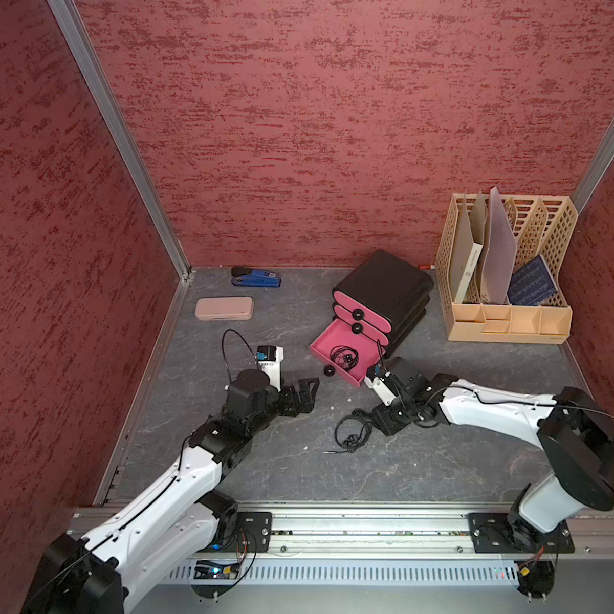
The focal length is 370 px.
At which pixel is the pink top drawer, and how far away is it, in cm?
(373, 318), 90.1 cm
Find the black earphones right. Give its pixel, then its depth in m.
(351, 443), 0.868 m
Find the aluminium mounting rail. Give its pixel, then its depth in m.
(309, 534), 0.768 m
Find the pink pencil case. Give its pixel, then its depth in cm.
(207, 308), 110.8 cm
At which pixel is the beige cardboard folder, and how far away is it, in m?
(467, 255), 0.901 m
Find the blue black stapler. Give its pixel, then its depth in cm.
(241, 275), 117.1 cm
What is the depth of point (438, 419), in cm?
64.7
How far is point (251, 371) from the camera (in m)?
0.662
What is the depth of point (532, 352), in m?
1.041
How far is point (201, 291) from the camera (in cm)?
118.1
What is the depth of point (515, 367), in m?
1.008
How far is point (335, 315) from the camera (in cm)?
104.0
